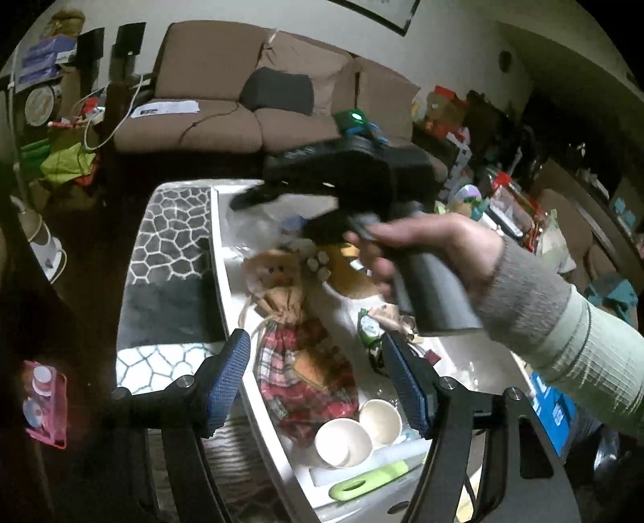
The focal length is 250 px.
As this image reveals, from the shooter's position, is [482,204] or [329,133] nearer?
[482,204]

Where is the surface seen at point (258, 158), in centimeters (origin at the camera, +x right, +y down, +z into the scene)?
(-24.0, -44.8, 93.7)

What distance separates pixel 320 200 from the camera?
0.346m

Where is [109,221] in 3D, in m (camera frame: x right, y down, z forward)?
(-0.909, -0.199, 0.794)

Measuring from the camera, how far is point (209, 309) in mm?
281

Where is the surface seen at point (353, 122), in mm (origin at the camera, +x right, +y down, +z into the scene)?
(33, -132, 196)

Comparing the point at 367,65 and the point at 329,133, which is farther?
the point at 367,65

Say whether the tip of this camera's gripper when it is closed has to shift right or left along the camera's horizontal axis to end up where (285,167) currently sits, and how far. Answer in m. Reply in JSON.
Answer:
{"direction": "left", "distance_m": 0.023}

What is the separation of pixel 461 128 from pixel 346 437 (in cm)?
274.9

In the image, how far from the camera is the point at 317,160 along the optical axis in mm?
164

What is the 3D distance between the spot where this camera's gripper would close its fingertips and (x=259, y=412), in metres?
0.063

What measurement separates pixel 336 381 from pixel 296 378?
1.61 inches

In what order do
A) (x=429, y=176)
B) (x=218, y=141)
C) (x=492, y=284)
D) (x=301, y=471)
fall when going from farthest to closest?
(x=218, y=141) > (x=301, y=471) > (x=429, y=176) > (x=492, y=284)

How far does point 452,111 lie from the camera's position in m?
1.741

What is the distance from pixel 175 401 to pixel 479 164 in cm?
299.2

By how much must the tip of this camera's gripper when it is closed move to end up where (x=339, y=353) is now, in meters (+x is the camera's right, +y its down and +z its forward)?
(0.025, 0.060, 0.129)

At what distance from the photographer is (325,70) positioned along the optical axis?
113.4 centimetres

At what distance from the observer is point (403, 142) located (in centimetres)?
149.1

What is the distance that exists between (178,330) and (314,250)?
209mm

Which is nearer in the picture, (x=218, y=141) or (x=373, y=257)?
(x=373, y=257)

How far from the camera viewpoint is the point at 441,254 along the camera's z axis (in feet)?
0.488

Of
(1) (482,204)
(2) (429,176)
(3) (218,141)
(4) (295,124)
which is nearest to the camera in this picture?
(2) (429,176)

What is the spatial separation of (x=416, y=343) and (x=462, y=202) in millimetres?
338

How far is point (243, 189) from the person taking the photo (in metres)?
0.296

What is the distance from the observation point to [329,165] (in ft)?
0.546

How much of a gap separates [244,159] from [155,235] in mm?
700

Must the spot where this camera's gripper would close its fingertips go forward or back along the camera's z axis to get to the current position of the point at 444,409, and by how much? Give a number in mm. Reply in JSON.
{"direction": "back", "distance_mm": 67}
